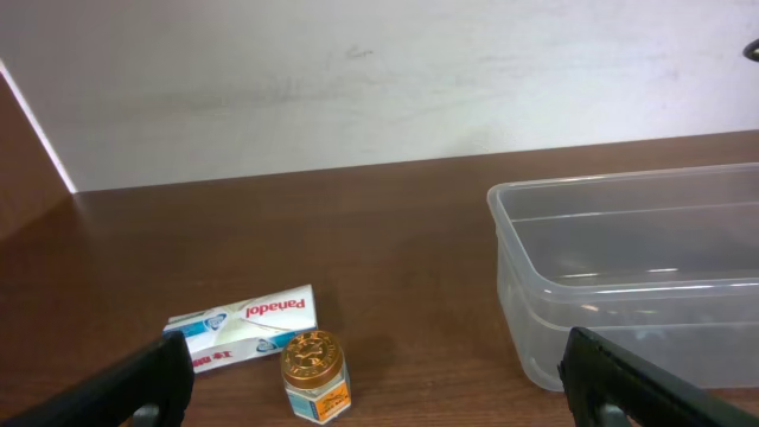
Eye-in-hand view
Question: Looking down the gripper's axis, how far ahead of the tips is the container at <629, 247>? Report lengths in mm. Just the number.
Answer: 209

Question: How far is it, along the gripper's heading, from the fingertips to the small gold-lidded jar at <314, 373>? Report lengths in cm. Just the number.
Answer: 9.7

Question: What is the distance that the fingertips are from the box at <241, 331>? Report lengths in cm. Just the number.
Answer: 23.5

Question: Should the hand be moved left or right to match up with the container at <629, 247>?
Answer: right

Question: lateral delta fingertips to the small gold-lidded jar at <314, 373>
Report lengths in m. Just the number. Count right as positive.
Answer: -0.040

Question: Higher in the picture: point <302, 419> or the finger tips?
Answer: the finger tips

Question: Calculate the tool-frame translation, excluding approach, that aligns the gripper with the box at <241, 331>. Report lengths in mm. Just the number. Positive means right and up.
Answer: [-108, -140]

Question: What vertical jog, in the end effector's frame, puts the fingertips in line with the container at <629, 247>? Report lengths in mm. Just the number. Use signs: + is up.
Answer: -96

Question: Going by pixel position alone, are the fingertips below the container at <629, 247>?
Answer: yes

